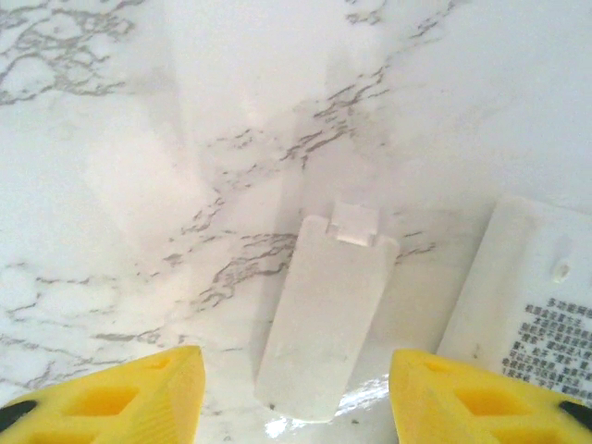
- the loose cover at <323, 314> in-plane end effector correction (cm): right by 0.7, up by 0.7
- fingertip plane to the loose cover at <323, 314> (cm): 1.2
